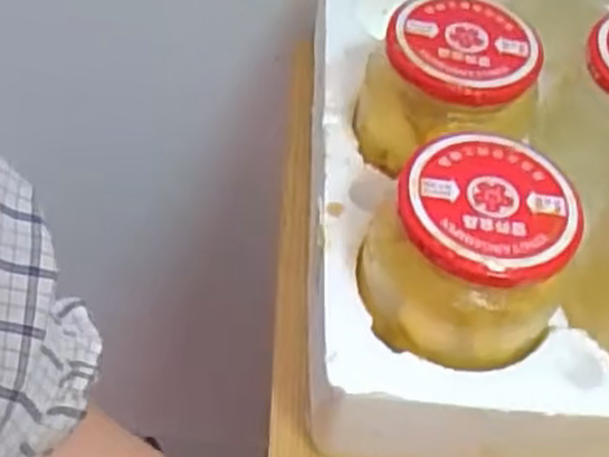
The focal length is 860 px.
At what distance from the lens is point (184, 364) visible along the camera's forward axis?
0.71 metres

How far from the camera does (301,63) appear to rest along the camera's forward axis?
559 mm

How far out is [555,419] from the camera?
359 millimetres

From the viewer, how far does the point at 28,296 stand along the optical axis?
0.789 ft

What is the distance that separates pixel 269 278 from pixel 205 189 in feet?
0.31

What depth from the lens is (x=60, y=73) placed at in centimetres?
55.1

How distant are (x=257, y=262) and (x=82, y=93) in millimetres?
192

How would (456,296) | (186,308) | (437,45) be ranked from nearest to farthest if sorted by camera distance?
(456,296), (437,45), (186,308)

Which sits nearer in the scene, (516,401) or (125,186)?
(516,401)

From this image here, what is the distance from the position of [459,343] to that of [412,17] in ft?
0.49

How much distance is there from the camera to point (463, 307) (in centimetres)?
34.2

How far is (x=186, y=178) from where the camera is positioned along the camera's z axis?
629 mm

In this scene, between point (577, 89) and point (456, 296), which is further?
point (577, 89)

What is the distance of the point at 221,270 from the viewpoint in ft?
2.23

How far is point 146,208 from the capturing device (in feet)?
2.12

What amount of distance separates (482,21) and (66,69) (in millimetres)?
280

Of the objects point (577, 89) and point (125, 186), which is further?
point (125, 186)

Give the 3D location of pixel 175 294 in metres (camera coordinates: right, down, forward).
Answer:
(-0.103, 0.052, 0.690)

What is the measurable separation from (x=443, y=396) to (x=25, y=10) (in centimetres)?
33.4

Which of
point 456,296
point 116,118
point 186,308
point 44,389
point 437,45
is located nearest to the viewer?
point 44,389

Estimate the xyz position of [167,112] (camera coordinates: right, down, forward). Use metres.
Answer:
(-0.095, -0.080, 0.590)

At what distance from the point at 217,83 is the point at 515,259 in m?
0.30

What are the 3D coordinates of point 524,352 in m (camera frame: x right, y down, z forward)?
(0.091, 0.051, 0.367)
